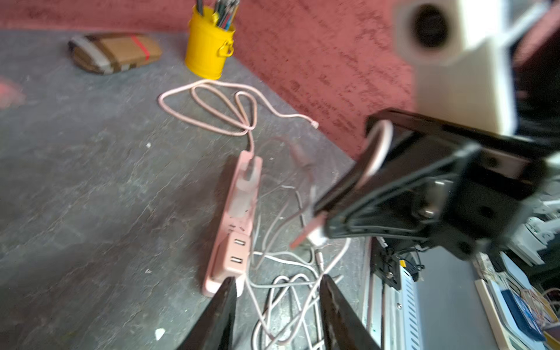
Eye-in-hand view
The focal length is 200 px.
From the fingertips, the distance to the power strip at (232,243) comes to 4.9 inches.
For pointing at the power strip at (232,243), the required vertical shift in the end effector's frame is down.
